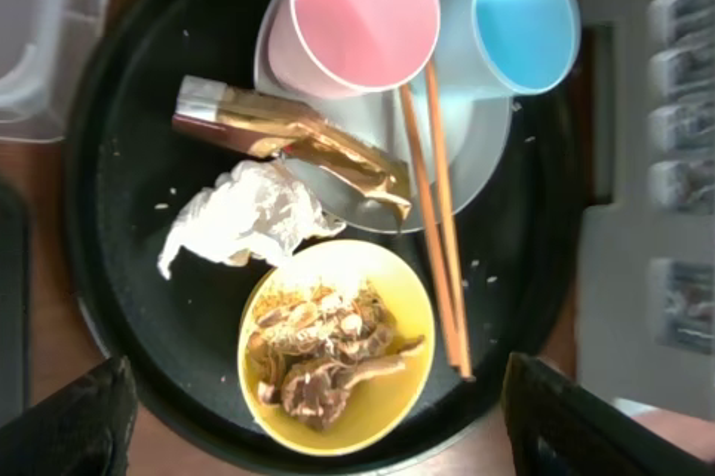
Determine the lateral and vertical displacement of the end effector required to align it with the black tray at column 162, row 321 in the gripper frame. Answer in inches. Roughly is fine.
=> Left 4 in; down 4 in
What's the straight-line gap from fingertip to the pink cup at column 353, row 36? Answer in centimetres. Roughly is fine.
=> 20 cm
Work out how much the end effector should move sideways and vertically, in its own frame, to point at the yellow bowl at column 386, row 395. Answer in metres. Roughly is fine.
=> Right 0.04 m; down 0.16 m
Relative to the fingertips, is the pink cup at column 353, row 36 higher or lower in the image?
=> Higher
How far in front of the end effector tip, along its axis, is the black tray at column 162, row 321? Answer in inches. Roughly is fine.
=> 6 in
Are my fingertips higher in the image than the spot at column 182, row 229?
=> No
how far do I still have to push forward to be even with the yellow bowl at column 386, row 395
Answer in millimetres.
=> 145 mm
